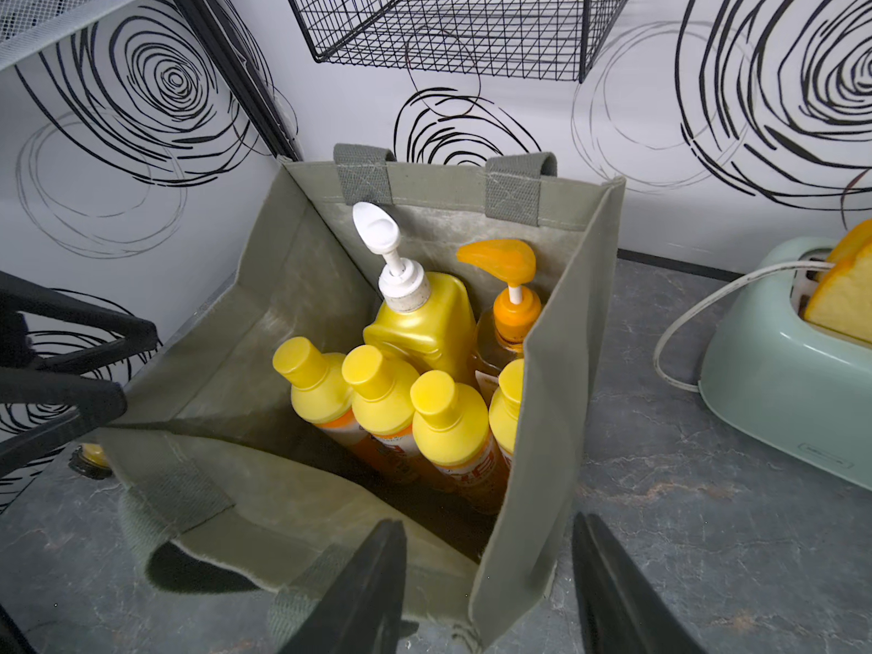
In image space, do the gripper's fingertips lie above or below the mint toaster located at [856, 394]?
In the picture, the gripper's fingertips are below the mint toaster located at [856, 394].
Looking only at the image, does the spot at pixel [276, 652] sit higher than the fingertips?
No.
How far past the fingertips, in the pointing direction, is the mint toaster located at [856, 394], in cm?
16.8 cm from the fingertips.
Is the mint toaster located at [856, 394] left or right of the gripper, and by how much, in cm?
That's 28.0 cm to the right.
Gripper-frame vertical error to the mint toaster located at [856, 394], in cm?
Shift 8.4 cm down.
